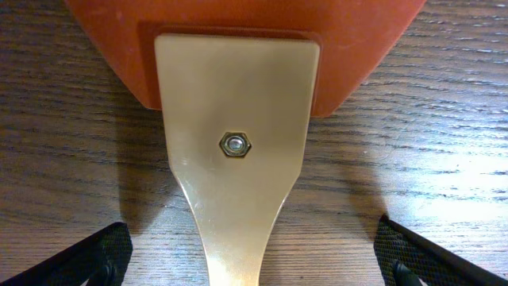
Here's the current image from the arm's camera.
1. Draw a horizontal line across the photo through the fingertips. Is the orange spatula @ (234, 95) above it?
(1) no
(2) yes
2
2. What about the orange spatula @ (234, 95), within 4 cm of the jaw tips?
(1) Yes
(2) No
2
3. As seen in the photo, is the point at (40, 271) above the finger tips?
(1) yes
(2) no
2
